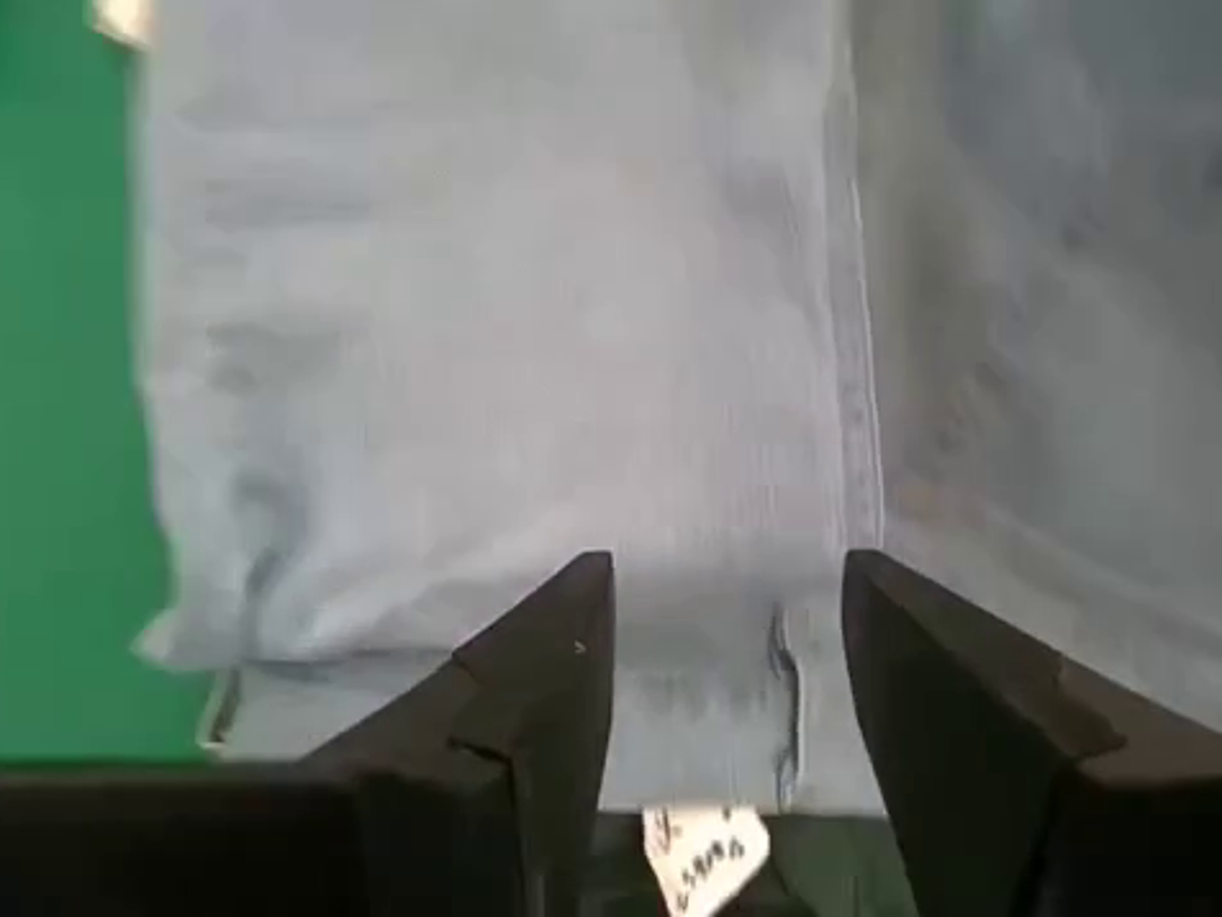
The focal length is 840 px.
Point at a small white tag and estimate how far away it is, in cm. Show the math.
Location: (704, 838)
Opposite edges: (651, 864), (766, 856)
Size in the image = √((766 − 651)² + (864 − 856)²) = 115 px
True size ≈ 3.5 cm
Distance from the camera = focal length × true size ÷ size in the image = 840 × 3.5 ÷ 115 = 25.6 cm
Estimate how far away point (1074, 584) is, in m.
0.297
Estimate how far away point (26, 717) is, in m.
0.260
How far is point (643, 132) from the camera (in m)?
0.264
